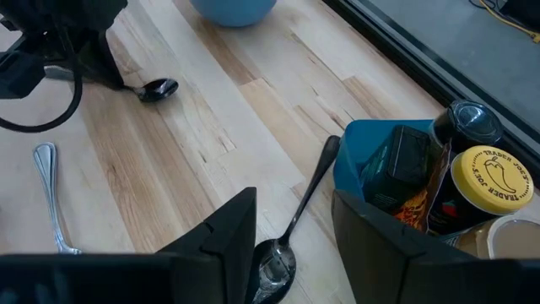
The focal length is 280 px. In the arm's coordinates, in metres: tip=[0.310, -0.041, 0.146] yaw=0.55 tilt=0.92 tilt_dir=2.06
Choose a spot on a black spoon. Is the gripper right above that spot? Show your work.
Black spoon: pixel (272, 273)
Spot straight below the gripper: (270, 265)
Error right in the picture: about 0.002 m
Error up in the picture: about -0.006 m
Picture right, in the arm's axes = (cos(yaw), sin(yaw)) = (cos(0.55), sin(0.55)) = (0.853, 0.523)
Picture up, in the arm's axes = (-sin(yaw), cos(yaw)) = (-0.523, 0.853)
Move = error right * picture right + error up * picture up = 0.002 * (0.853, 0.523) + (-0.006) * (-0.523, 0.853) = (0.005, -0.004) m
Target = tip + move = (0.310, -0.041) + (0.005, -0.004) = (0.315, -0.045) m
Length of the move = sqrt(0.005^2 + (-0.004)^2) = 0.006 m
Lined up (within 0.02 m)? 0.006 < 0.02, so yes
